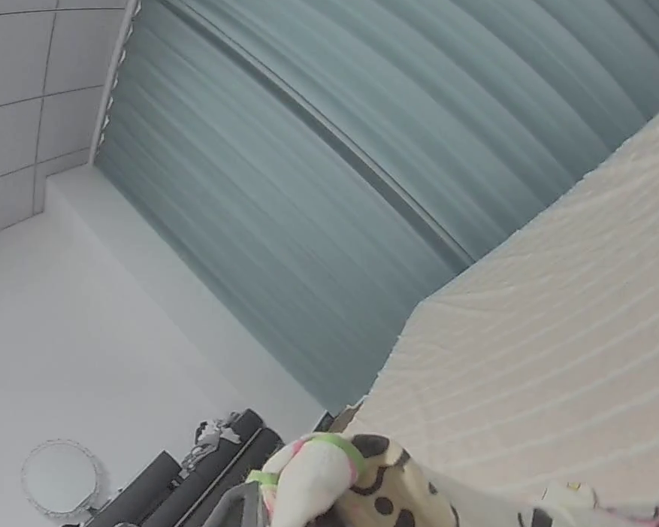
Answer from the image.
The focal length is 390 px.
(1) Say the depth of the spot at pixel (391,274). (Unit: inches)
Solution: 83.4 in
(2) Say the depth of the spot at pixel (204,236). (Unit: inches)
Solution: 104.3 in
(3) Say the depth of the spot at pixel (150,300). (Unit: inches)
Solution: 100.3 in
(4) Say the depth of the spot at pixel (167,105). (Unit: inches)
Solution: 91.5 in
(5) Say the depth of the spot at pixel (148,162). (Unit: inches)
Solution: 103.0 in
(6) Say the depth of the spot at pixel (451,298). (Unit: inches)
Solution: 60.1 in
